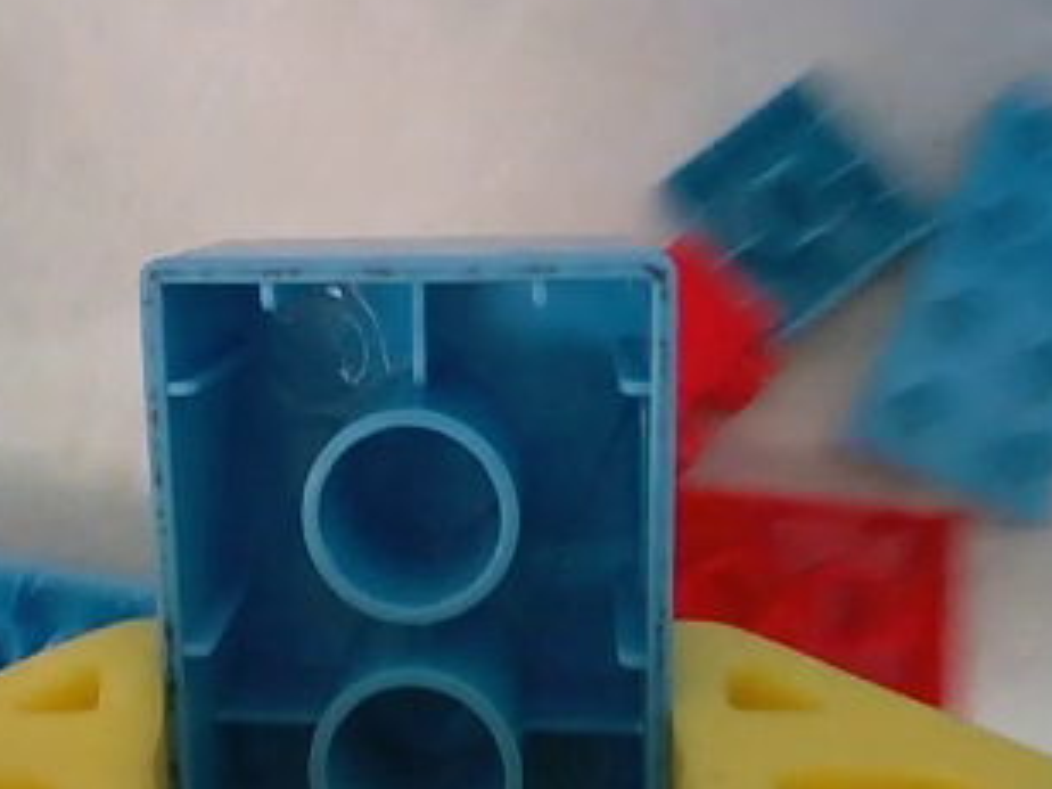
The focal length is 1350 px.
Straight-line distance, the red lego at <841, 582> to the blue brick at <790, 192>?
[1] 3.9 centimeters [2] 6.0 centimeters
Answer:
[2]
The blue lego at <408, 445> — depth?
[1] 16.9 centimeters [2] 4.1 centimeters [3] 8.3 centimeters [4] 34.5 centimeters
Answer:
[3]
Width of the blue brick at <790, 192> please.
[1] 2.8 centimeters [2] 5.1 centimeters
Answer:
[1]
What depth would a depth sensor at the camera report for the blue brick at <790, 192>?
[1] 30.4 centimeters [2] 42.8 centimeters [3] 21.5 centimeters
Answer:
[3]
